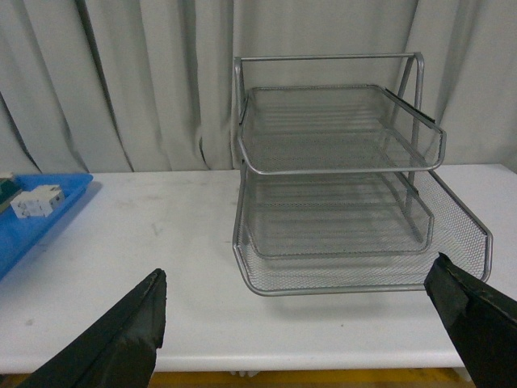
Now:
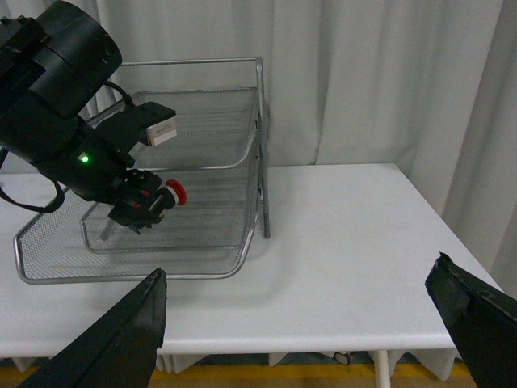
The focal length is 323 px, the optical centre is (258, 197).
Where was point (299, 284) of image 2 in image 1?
hidden
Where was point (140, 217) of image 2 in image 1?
moved
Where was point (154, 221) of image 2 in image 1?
moved
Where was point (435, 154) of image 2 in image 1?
hidden
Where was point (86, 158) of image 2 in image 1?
moved
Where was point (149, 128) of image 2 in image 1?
moved
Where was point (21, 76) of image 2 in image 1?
moved
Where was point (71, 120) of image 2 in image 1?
moved
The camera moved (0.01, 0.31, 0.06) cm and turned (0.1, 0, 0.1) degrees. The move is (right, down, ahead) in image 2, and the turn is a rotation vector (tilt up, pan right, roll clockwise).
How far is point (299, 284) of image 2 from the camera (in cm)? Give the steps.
Match in image 1: hidden, so can't triangulate
Estimated depth ≈ 44.7 cm
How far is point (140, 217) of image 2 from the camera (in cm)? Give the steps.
Match in image 1: it moved, so can't triangulate
Estimated depth ≈ 32.4 cm
